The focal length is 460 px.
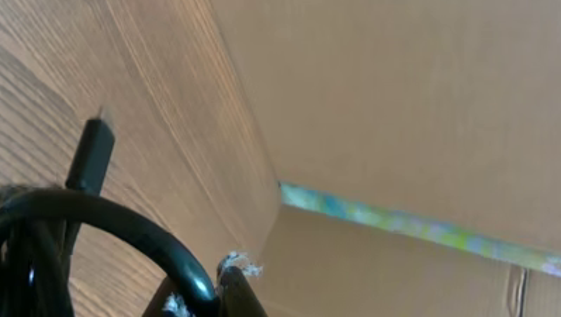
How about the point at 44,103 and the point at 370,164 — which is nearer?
the point at 44,103

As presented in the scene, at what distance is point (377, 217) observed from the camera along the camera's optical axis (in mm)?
914

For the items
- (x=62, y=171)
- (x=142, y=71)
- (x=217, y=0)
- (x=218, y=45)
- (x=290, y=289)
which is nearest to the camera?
(x=62, y=171)

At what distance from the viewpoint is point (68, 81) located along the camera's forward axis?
392 millimetres

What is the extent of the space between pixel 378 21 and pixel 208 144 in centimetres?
28.2

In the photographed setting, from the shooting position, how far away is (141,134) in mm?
506

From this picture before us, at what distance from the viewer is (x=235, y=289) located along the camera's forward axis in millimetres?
81

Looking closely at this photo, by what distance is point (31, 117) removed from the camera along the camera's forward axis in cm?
36.5

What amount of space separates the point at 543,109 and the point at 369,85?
19.4 cm

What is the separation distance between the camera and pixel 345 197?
90.1 centimetres

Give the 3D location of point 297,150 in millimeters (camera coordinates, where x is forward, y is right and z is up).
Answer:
(816, 27, 16)

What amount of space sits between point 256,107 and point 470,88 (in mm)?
319

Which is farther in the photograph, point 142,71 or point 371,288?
point 371,288

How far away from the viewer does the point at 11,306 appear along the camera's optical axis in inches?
3.82

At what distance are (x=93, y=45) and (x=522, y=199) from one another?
0.622 meters

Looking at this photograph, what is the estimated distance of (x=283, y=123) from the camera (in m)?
0.764

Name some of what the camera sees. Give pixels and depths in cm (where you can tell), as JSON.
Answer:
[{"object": "cardboard wall", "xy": [439, 41], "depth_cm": 52.6}, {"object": "dark plug", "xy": [94, 155]}]

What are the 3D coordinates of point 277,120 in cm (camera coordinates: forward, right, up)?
(76.1, -0.7, 6.3)
